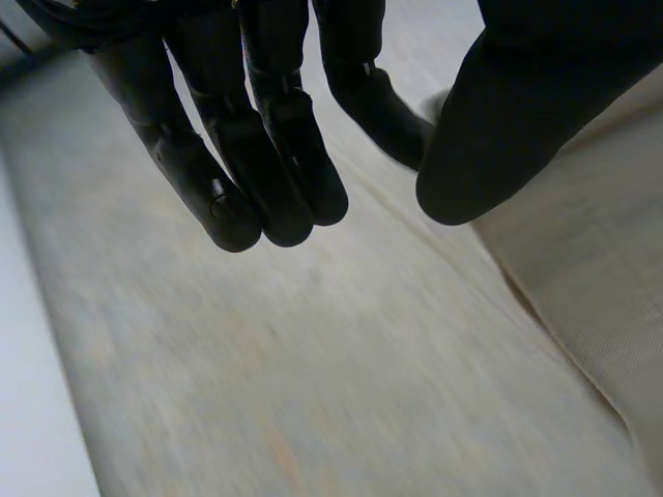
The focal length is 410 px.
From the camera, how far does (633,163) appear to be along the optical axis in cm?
58.8

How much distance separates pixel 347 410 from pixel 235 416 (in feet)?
0.493

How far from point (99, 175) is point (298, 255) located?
45.7 cm

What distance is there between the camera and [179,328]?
1.999 feet

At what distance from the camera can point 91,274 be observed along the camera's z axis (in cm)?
68.0

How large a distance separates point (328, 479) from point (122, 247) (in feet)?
1.639

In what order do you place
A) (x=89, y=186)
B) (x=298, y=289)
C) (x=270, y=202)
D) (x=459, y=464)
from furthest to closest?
(x=89, y=186), (x=298, y=289), (x=459, y=464), (x=270, y=202)

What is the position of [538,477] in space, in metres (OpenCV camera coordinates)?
(0.227, 0.250, 0.445)

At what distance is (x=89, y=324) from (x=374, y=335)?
450 mm

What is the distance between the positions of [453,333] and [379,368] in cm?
10.7

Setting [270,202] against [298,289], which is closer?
[270,202]

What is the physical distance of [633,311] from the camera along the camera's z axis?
0.506 metres

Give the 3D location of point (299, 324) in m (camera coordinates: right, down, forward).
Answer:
(-0.046, 0.104, 0.580)

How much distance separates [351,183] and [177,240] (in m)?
0.306

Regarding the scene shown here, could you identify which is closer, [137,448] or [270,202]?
[270,202]

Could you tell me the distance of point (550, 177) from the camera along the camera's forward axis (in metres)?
0.601

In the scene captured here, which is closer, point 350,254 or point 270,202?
point 270,202

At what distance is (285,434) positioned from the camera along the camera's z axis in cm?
51.6

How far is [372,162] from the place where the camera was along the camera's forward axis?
2.240ft

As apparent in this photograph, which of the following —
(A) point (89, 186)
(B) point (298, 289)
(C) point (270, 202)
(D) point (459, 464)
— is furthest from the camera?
(A) point (89, 186)

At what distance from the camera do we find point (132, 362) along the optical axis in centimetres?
59.9

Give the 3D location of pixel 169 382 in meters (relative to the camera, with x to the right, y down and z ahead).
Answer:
(-0.232, 0.186, 0.576)

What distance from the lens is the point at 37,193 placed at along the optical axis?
797 mm
